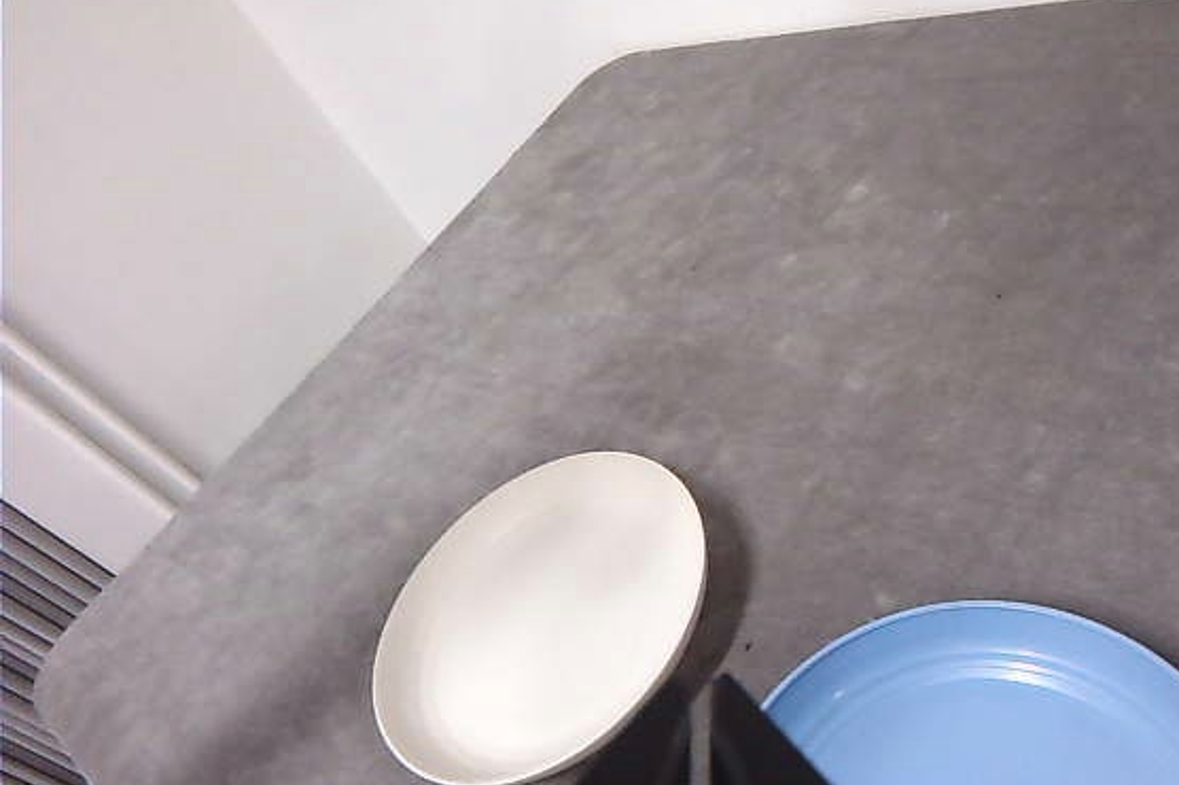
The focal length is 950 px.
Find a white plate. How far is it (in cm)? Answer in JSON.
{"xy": [543, 618], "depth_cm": 51.5}
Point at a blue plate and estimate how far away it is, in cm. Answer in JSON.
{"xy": [1025, 747], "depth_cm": 36.7}
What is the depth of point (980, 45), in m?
0.688
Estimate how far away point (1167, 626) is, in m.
0.374
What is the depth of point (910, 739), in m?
0.385
